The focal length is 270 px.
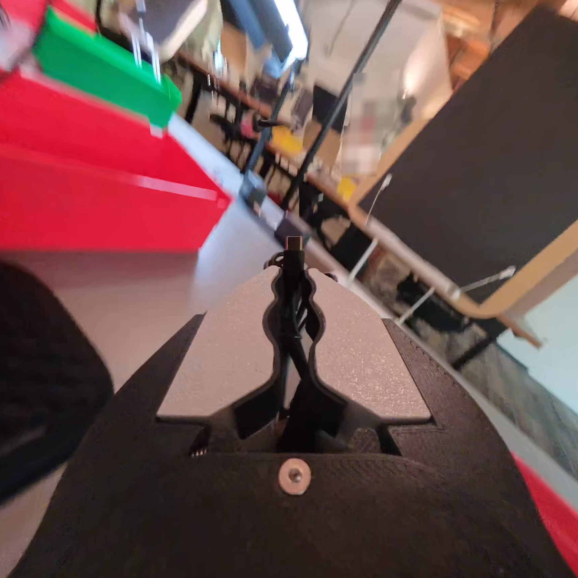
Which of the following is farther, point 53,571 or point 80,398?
point 80,398

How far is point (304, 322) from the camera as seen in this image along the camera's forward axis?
14.6 centimetres

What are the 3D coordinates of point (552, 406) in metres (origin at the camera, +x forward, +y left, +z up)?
(3.285, -3.250, -1.449)

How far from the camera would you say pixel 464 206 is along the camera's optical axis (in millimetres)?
462

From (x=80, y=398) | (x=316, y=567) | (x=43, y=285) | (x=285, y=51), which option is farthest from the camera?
(x=285, y=51)

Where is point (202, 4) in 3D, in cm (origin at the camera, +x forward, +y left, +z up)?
(80.8, 25.1, 83.9)

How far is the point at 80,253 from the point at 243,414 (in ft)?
1.097

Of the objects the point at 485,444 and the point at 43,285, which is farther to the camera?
the point at 43,285

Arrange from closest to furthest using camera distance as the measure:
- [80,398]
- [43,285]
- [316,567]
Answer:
1. [316,567]
2. [80,398]
3. [43,285]

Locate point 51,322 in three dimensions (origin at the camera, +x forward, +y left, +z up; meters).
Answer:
(0.219, 0.186, -0.026)

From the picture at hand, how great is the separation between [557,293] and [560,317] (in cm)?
33.2

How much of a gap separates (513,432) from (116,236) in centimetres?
79.3

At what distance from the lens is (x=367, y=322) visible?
0.303ft

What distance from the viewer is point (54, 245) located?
289 mm

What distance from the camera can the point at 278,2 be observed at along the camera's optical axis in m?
0.627

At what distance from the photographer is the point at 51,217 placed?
26.5 centimetres

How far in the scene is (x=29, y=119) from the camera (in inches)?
14.01

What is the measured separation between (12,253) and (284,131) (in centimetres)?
231.5

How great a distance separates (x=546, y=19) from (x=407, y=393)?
725mm

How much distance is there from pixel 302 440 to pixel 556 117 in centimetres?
60.6

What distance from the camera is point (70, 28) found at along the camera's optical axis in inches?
28.16

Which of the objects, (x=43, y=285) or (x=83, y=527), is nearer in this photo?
(x=83, y=527)

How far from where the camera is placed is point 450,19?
3.659m
